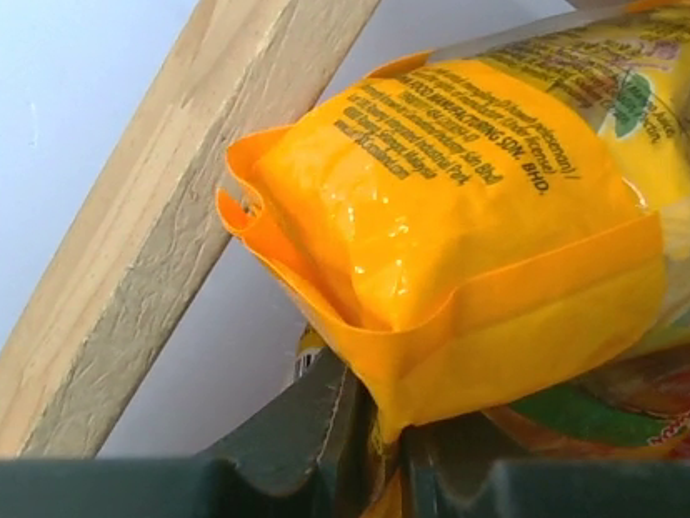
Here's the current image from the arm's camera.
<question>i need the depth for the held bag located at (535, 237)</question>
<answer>Around 9.2 cm.</answer>
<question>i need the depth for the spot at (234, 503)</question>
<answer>Around 3.9 cm.</answer>
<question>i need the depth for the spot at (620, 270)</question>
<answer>Around 9.6 cm.</answer>
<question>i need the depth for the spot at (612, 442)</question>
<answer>Around 12.7 cm.</answer>
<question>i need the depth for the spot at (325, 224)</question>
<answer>Around 9.5 cm.</answer>
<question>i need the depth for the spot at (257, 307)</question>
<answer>Around 42.8 cm.</answer>
